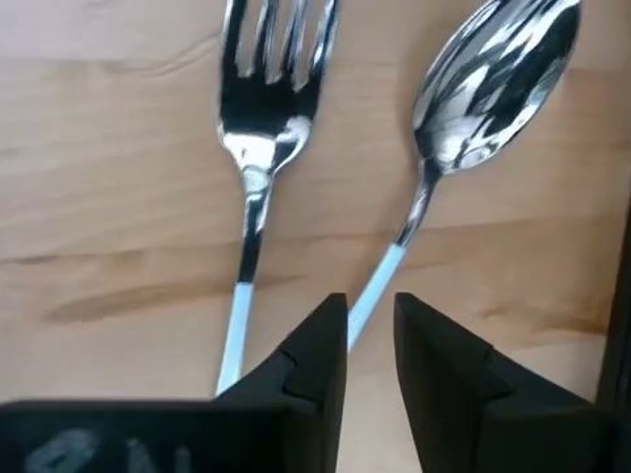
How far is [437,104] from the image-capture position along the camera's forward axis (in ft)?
0.357

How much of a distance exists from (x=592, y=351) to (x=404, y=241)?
0.294 feet

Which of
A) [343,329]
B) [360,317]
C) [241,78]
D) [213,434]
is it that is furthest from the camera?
[360,317]

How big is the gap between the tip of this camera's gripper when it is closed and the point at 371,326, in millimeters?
24

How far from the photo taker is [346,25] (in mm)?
107

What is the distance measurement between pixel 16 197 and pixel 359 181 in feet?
0.277

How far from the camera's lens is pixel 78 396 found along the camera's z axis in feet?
0.387

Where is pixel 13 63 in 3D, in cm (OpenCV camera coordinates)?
(-6.6, -3.8, 9.6)

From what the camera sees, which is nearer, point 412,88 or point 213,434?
point 213,434

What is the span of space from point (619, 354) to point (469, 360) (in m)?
0.115

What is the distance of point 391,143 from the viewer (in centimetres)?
11.7

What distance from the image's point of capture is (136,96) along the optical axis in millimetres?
102

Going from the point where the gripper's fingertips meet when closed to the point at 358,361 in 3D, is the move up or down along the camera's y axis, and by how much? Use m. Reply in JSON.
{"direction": "down", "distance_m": 0.020}

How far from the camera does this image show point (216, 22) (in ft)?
0.333

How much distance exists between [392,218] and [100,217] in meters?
0.077

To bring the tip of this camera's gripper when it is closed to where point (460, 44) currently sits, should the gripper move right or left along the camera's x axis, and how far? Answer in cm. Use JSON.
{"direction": "right", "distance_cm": 2.1}

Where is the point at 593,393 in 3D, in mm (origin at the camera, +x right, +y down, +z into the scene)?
(106, 60, 157)

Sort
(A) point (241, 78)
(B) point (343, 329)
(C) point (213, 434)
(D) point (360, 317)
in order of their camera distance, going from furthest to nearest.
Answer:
(D) point (360, 317), (A) point (241, 78), (B) point (343, 329), (C) point (213, 434)

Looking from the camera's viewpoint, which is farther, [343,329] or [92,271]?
[92,271]

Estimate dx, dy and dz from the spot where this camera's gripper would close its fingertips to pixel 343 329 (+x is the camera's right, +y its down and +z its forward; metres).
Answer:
(-0.010, -0.001, -0.026)

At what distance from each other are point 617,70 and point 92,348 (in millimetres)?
170

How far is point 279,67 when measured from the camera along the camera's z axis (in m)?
0.106

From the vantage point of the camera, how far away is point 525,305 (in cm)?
14.0

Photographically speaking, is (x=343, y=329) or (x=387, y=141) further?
(x=387, y=141)

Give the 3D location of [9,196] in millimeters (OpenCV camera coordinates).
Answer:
(-72, -9, 103)

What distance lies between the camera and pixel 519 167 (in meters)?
0.126

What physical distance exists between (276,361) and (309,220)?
5.6 cm
